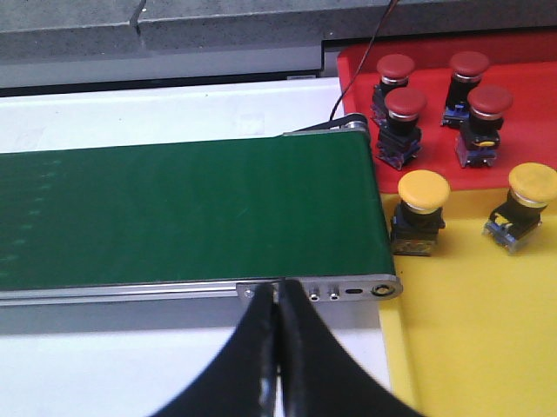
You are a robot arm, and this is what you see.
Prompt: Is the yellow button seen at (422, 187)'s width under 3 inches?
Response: yes

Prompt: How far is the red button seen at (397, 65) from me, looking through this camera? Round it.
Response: Maybe 17 inches.

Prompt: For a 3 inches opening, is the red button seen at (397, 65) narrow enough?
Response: yes

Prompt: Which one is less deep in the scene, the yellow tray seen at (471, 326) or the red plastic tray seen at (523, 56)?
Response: It looks like the yellow tray is nearer.

